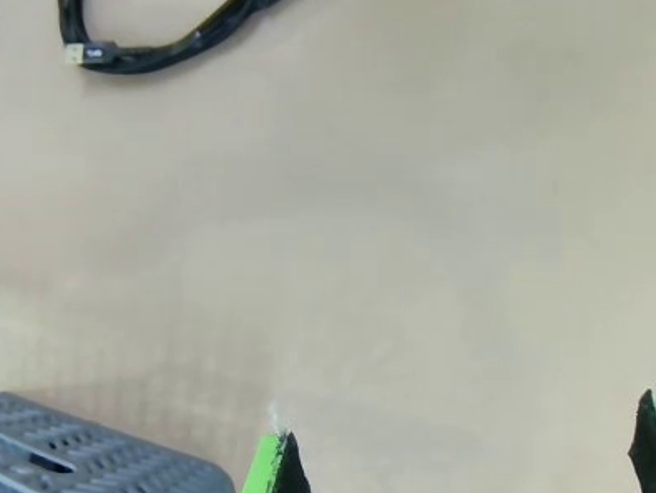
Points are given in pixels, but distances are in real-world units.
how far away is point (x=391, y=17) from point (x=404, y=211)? I get 4.5in.
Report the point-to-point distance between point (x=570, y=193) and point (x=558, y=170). That's roughly 0.5in.
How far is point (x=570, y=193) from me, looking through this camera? 11.8in from the camera.
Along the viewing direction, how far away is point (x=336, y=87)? That's 13.2in.
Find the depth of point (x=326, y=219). Estimated at 13.0in.
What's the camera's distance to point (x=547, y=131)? Approximately 12.0in.
